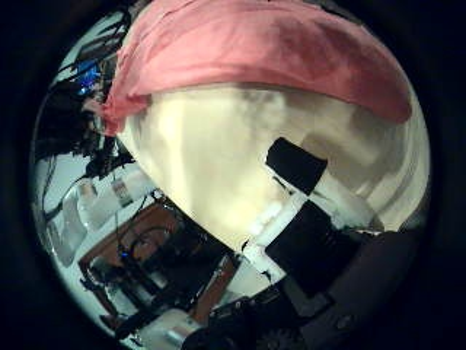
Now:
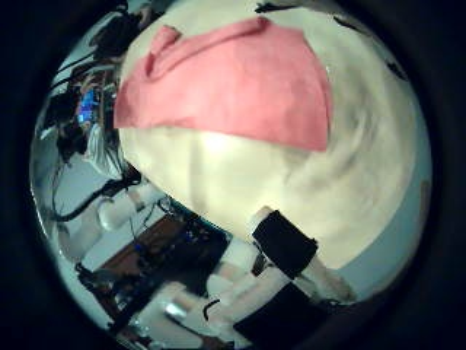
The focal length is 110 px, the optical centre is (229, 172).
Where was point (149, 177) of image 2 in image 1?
[139, 162]
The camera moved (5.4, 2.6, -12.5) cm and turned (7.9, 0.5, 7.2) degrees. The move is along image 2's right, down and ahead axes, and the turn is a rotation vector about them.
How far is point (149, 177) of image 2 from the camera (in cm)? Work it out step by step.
Match in image 1: (139, 162)
Lens distortion: too large to triangulate
Estimated depth ≈ 42.3 cm
